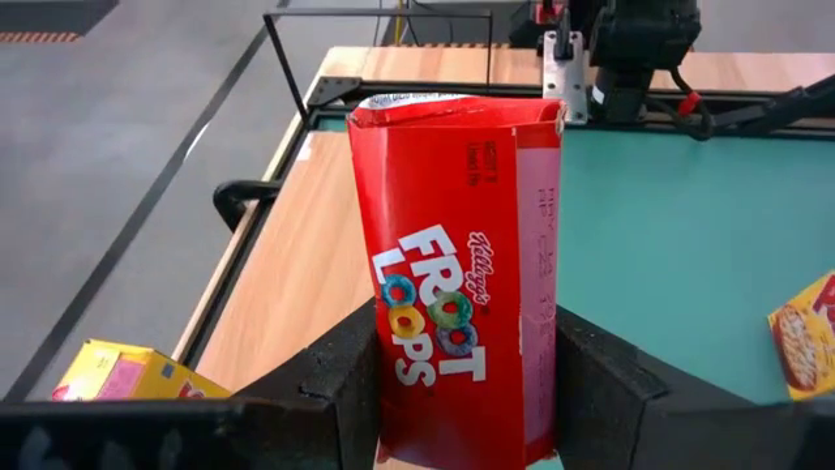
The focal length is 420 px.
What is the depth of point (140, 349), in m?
0.206
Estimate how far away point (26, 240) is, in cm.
164.0
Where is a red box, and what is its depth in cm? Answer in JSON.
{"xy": [457, 154], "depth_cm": 7.2}
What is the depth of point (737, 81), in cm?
50.2
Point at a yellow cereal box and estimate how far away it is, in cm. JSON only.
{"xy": [801, 321], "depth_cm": 31.1}
